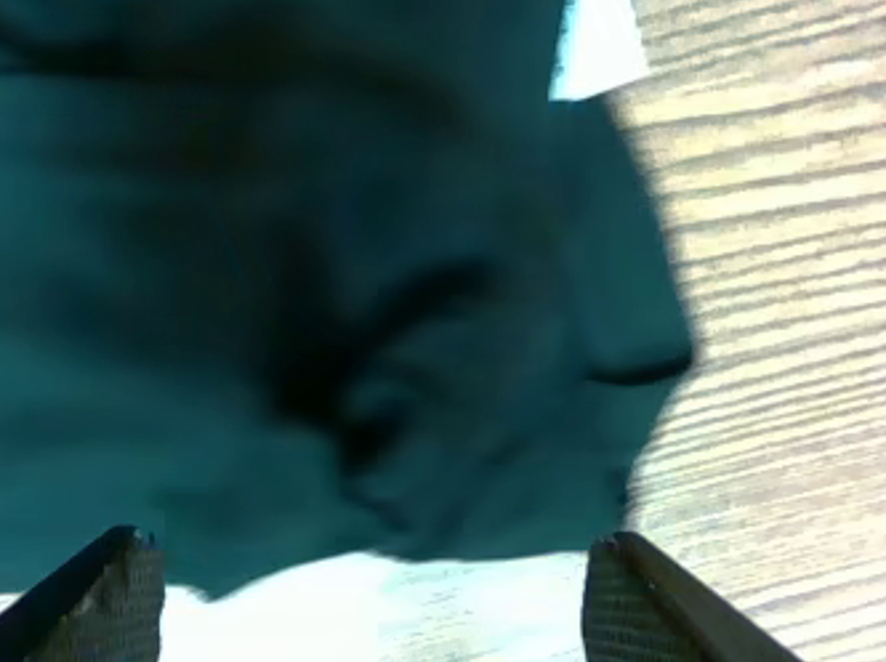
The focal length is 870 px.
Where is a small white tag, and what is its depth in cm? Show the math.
Pixel: (599, 62)
Edges: (562, 29), (639, 29)
Size in the image = 639 − 562 = 77 px
Actual size ≈ 1.6 cm
Depth = focal length × actual size / size in the image = 870 × 1.6 / 77 = 18.1 cm
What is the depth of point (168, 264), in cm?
18.5
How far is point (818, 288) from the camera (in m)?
0.21
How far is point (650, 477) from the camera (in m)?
0.23
